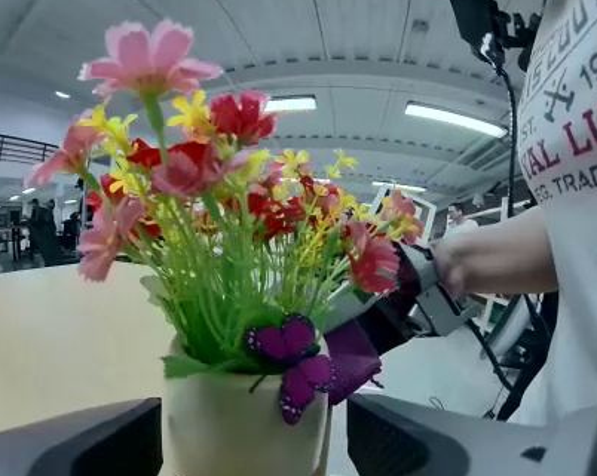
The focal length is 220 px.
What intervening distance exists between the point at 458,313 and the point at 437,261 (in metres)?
0.06

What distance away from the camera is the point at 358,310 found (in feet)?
0.60

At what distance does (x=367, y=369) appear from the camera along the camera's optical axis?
0.600 feet

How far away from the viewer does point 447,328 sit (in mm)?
187

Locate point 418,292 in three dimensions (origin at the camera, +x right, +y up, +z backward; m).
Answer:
(0.111, -0.046, -0.196)

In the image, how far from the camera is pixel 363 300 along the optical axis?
0.18m

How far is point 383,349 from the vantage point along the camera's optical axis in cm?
22.1

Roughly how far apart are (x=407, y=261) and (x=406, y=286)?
0.093 feet

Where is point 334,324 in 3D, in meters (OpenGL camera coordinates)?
(0.033, -0.072, -0.182)

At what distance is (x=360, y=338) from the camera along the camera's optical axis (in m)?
0.20

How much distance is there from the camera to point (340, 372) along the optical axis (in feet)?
0.58

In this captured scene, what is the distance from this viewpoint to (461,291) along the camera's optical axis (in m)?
0.20

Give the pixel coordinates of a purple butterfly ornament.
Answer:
(290, 359)
